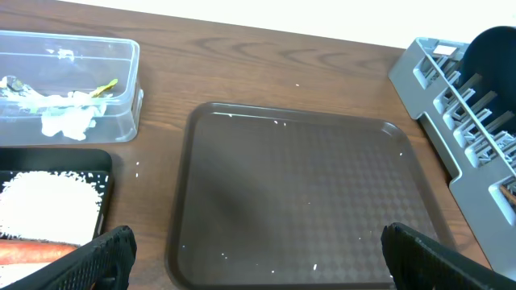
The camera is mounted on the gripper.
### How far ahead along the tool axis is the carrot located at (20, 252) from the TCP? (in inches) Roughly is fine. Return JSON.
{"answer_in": 5}

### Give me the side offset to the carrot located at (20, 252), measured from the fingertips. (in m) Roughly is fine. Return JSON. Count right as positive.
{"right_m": -0.26}

